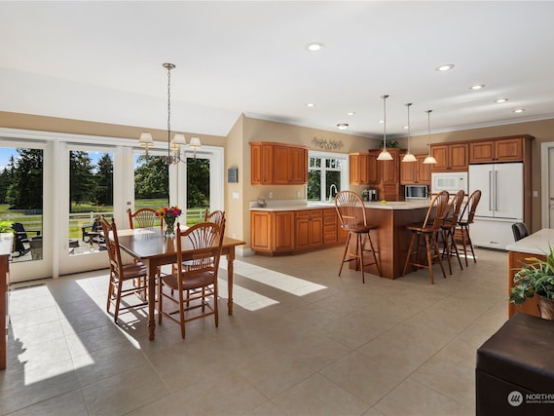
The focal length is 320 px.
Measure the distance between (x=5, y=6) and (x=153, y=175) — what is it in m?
3.28

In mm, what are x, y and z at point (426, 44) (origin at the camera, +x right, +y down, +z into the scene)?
(1443, -1578, 3118)

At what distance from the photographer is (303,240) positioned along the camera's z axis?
6211 millimetres

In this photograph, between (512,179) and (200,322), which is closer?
(200,322)

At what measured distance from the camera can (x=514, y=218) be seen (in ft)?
20.3

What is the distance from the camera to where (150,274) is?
270 cm

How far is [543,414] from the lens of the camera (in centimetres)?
134

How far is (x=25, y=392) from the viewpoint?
2.02 meters

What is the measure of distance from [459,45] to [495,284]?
10.0 ft

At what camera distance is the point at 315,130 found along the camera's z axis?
23.5 ft

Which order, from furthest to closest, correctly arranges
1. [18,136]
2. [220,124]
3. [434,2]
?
[220,124], [18,136], [434,2]

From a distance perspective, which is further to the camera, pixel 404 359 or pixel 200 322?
pixel 200 322

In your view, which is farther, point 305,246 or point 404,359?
point 305,246

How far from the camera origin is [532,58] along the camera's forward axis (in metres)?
3.52

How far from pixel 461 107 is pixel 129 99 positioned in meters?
5.46

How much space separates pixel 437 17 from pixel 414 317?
272 centimetres

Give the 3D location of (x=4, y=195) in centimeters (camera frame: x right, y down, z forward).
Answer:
(-368, -17, 420)

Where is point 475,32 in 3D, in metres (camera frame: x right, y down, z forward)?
(1.78, -1.57, 2.91)

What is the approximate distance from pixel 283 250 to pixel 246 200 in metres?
1.17

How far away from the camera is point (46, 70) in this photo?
362 cm

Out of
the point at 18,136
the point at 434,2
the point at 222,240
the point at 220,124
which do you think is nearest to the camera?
the point at 434,2

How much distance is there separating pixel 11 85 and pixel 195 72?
2270mm

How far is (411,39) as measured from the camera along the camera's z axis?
3009 mm
